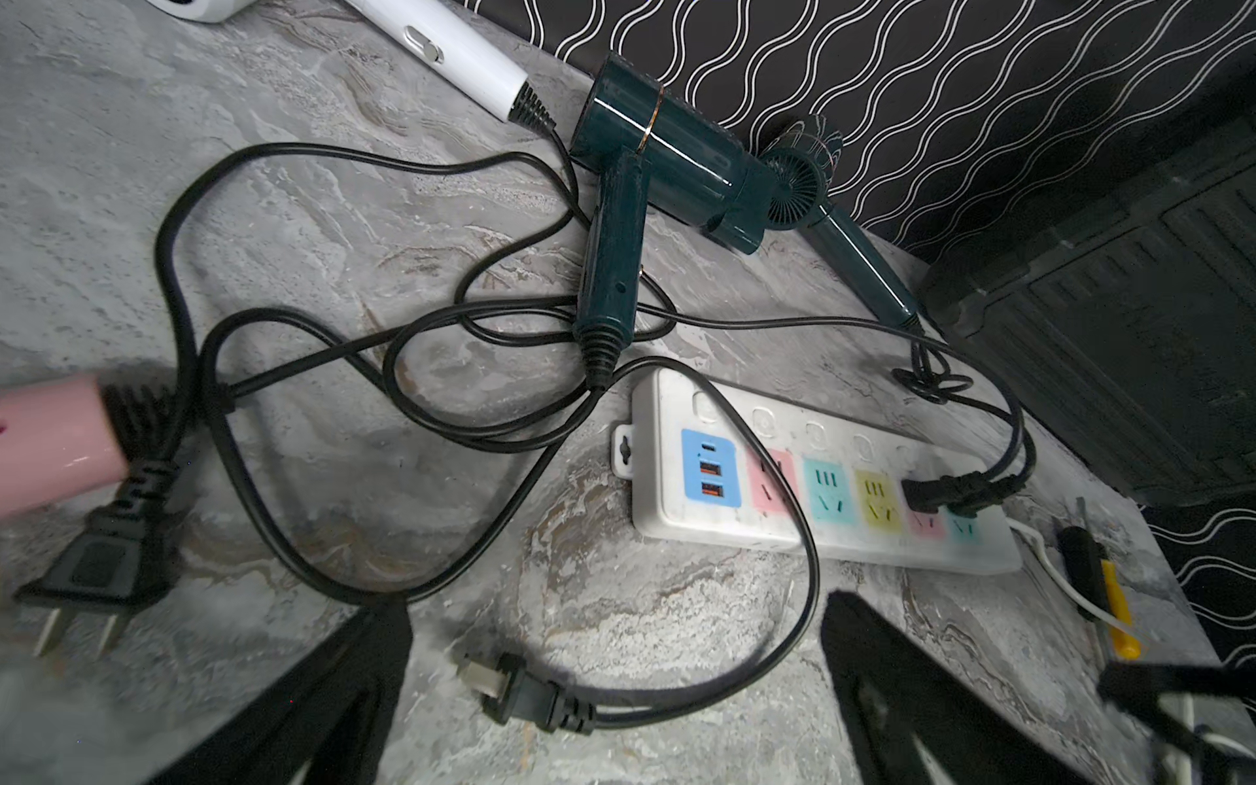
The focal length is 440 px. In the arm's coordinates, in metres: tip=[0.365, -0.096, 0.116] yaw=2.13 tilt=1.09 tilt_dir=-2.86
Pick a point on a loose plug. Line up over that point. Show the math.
Loose plug: at (518, 695)
Going straight down, the gripper lands at: (495, 637)
Error right in the image: about 0.004 m
Error up in the image: about -0.017 m
Image right, in the arm's axes = (cos(yaw), sin(yaw)) = (cos(2.13), sin(2.13)) = (-0.531, 0.848)
Image up, in the arm's axes = (-sin(yaw), cos(yaw)) = (-0.848, -0.531)
Move = error right * image right + error up * image up = 0.004 * (-0.531, 0.848) + (-0.017) * (-0.848, -0.531) = (0.012, 0.012) m
Target = tip + move = (0.365, -0.096) + (0.012, 0.012) = (0.377, -0.084) m
Length of the move = sqrt(0.012^2 + 0.012^2) = 0.017 m
Lined up already (within 0.02 m)? 0.017 < 0.02, so yes
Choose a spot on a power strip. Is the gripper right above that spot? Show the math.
Power strip: at (816, 475)
Going straight down, the gripper lands at: (495, 637)
Error right in the image: about 0.166 m
Error up in the image: about 0.077 m
Image right, in the arm's axes = (cos(yaw), sin(yaw)) = (cos(2.13), sin(2.13)) = (-0.531, 0.848)
Image up, in the arm's axes = (-sin(yaw), cos(yaw)) = (-0.848, -0.531)
Move = error right * image right + error up * image up = 0.166 * (-0.531, 0.848) + 0.077 * (-0.848, -0.531) = (-0.153, 0.100) m
Target = tip + move = (0.365, -0.096) + (-0.153, 0.100) = (0.212, 0.004) m
Length of the move = sqrt((-0.153)^2 + 0.100^2) = 0.183 m
Lined up (within 0.02 m)? 0.183 >= 0.02, so no
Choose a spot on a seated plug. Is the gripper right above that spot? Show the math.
Seated plug: at (943, 492)
Going straight down, the gripper lands at: (495, 637)
Error right in the image: about 0.263 m
Error up in the image: about 0.076 m
Image right, in the arm's axes = (cos(yaw), sin(yaw)) = (cos(2.13), sin(2.13)) = (-0.531, 0.848)
Image up, in the arm's axes = (-sin(yaw), cos(yaw)) = (-0.848, -0.531)
Move = error right * image right + error up * image up = 0.263 * (-0.531, 0.848) + 0.076 * (-0.848, -0.531) = (-0.204, 0.183) m
Target = tip + move = (0.365, -0.096) + (-0.204, 0.183) = (0.161, 0.087) m
Length of the move = sqrt((-0.204)^2 + 0.183^2) = 0.274 m
Lined up (within 0.02 m)? 0.274 >= 0.02, so no
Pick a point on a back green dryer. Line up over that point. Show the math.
Back green dryer: at (859, 262)
Going straight down, the gripper lands at: (495, 637)
Error right in the image: about 0.277 m
Error up in the image: about 0.277 m
Image right, in the arm's axes = (cos(yaw), sin(yaw)) = (cos(2.13), sin(2.13)) = (-0.531, 0.848)
Image up, in the arm's axes = (-sin(yaw), cos(yaw)) = (-0.848, -0.531)
Move = error right * image right + error up * image up = 0.277 * (-0.531, 0.848) + 0.277 * (-0.848, -0.531) = (-0.382, 0.088) m
Target = tip + move = (0.365, -0.096) + (-0.382, 0.088) = (-0.017, -0.008) m
Length of the move = sqrt((-0.382)^2 + 0.088^2) = 0.392 m
Lined up already (within 0.02 m)? 0.392 >= 0.02, so no
